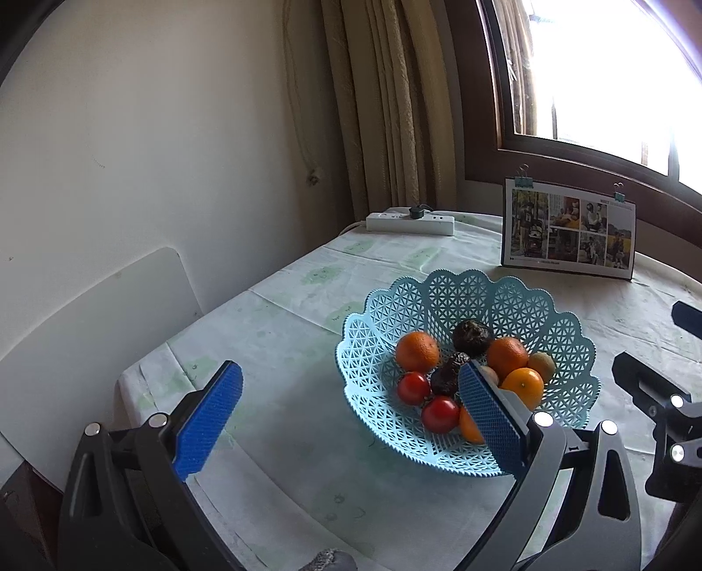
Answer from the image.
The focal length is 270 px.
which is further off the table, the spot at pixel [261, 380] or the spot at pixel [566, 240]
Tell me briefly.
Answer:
The spot at pixel [566, 240] is higher.
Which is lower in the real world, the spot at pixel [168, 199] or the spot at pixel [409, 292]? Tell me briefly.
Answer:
It's the spot at pixel [409, 292].
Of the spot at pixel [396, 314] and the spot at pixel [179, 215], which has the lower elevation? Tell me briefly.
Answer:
The spot at pixel [396, 314] is lower.
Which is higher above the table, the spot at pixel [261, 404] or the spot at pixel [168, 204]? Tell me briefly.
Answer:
It's the spot at pixel [168, 204].
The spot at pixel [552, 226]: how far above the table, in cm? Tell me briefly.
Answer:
Its height is 6.9 cm.
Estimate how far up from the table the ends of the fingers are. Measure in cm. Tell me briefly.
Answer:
The drop is 9.7 cm.
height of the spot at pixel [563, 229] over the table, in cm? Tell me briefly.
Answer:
It's 6.7 cm up.
